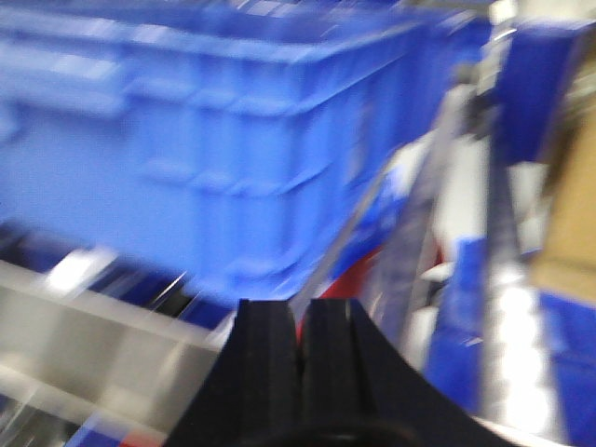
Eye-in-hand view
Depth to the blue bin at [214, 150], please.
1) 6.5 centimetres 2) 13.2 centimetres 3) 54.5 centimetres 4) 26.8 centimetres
4
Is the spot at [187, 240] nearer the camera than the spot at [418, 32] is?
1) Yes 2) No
1
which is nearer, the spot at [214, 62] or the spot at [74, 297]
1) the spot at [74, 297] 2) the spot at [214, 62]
2
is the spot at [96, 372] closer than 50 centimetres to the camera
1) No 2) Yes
2
